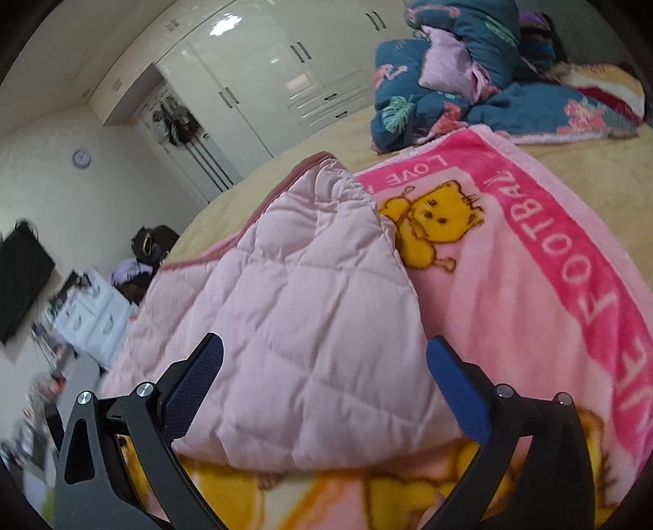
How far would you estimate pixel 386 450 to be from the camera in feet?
0.415

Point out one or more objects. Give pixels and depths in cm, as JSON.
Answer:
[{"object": "quilt", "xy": [294, 326], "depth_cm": 17.6}, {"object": "fleece blanket", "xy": [531, 265], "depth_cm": 19.4}]

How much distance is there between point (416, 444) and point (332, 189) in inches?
8.77

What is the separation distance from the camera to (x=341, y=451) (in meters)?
0.132

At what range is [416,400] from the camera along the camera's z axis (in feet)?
0.412

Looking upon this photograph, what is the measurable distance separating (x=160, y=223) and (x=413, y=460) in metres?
3.016

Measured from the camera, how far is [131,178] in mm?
2090

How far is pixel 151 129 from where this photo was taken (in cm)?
230.9

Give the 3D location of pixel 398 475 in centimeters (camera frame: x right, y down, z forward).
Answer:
(5.9, 16.8, 14.3)

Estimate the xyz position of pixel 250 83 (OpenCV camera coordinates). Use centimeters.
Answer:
(-70.0, -172.9, 180.3)

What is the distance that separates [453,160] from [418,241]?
0.234m

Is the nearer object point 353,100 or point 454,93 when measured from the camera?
point 454,93

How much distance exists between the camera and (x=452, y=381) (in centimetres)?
7.8

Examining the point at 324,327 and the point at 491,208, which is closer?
the point at 324,327

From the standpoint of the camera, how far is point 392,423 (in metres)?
0.126

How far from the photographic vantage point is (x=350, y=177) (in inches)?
9.07

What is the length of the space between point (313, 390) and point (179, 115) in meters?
3.366

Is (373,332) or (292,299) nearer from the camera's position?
(373,332)
